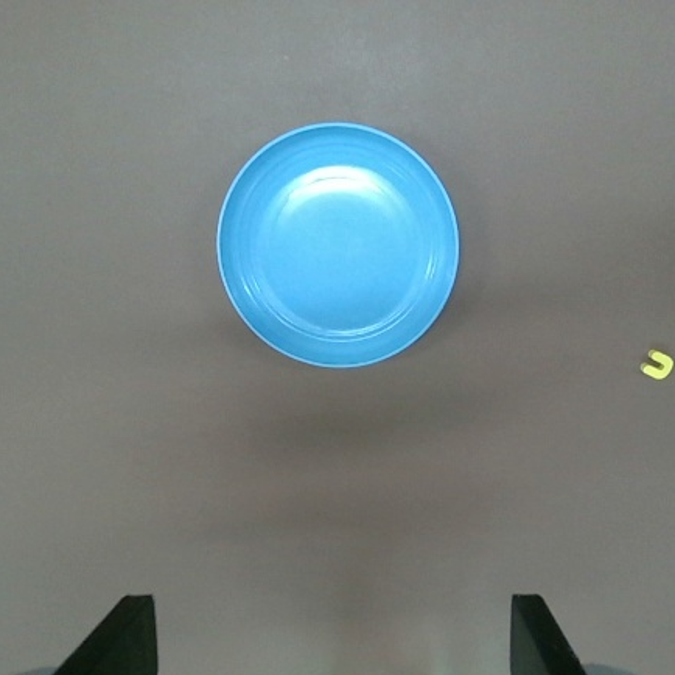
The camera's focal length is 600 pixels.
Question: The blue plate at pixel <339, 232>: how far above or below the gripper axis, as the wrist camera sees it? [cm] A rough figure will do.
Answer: up 16

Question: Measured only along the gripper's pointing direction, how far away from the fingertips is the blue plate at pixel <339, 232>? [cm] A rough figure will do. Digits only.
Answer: 36

